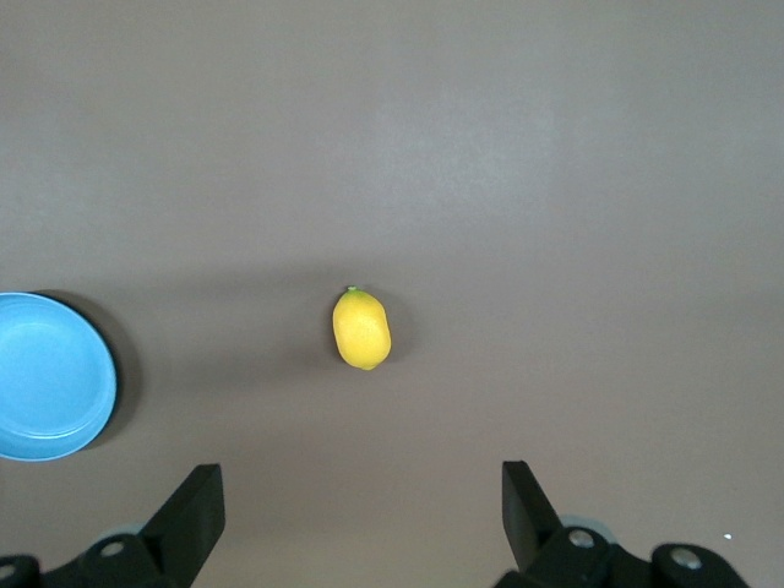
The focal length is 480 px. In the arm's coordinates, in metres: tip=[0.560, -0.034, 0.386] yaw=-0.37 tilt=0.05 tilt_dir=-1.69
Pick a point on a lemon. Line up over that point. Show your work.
Lemon: at (363, 337)
Going straight down, the gripper lands at: (378, 293)
Error right in the image: about -0.016 m
Error up in the image: about -0.037 m
Image right, in the arm's axes = (cos(yaw), sin(yaw)) = (cos(-0.37), sin(-0.37)) = (0.932, -0.362)
Image up, in the arm's axes = (-sin(yaw), cos(yaw)) = (0.362, 0.932)
Move = error right * image right + error up * image up = -0.016 * (0.932, -0.362) + (-0.037) * (0.362, 0.932) = (-0.028, -0.029) m
Target = tip + move = (0.560, -0.034) + (-0.028, -0.029) = (0.532, -0.063) m
Length of the move = sqrt((-0.028)^2 + (-0.029)^2) = 0.040 m
Lined up before the move (within 0.02 m)? 0.040 >= 0.02, so no
